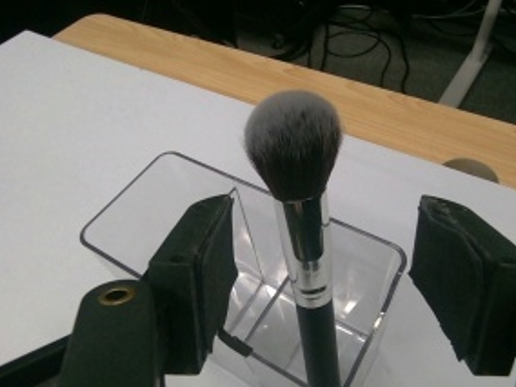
Depth to the silver ferrule at (x=300, y=215), please. (Unit: inches) Reply in plain English.

That's 5.7 inches.

Quick one: depth of the makeup brush at (x=293, y=133) in inches? Reply in plain English.

About 5.0 inches.

Would you mind estimating how wide the silver ferrule at (x=300, y=215) is in inches? Reply in plain English.

Close to 0.7 inches.

What's the distance between the makeup brush at (x=293, y=133) and the silver ferrule at (x=300, y=215) in inches? Reply in plain English.

Somewhere around 1.2 inches.

